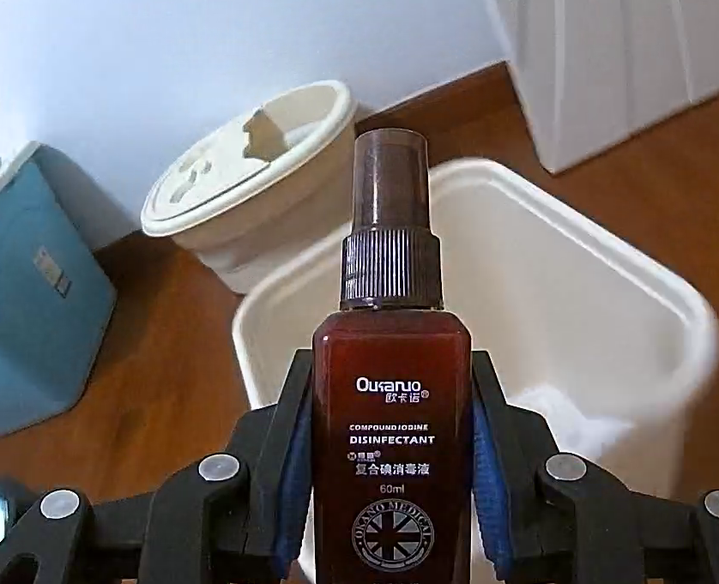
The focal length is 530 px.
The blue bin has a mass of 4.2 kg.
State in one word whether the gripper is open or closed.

Closed

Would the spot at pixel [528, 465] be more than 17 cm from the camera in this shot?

no

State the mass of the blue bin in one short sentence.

The blue bin has a mass of 4.2 kg.

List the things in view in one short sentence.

A spray bottle held by a gripper, a blue bin, a cream oval container, a large white bin and a white object by the wall are in view.

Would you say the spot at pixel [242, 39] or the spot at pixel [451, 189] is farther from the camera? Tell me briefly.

The spot at pixel [242, 39].

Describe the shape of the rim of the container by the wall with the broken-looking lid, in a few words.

A rounded oval

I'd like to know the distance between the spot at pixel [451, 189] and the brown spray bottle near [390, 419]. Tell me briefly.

It's about 32 cm.

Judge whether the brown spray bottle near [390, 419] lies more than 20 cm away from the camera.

no

